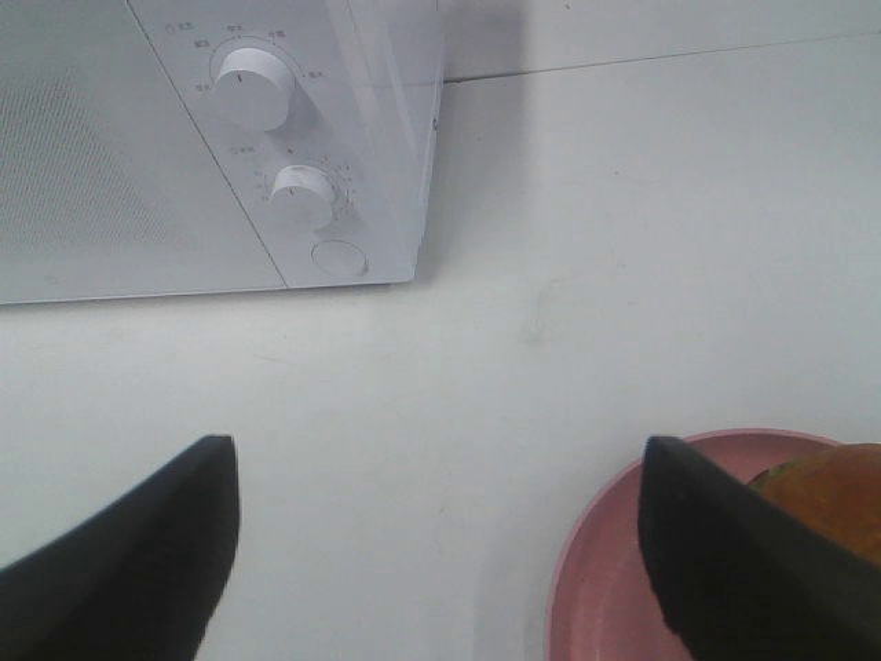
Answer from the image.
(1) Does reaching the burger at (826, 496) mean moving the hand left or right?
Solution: right
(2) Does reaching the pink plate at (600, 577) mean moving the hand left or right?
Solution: right
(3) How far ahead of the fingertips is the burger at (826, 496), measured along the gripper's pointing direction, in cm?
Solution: 11.6
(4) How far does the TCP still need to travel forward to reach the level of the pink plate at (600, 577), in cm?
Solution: 17.1
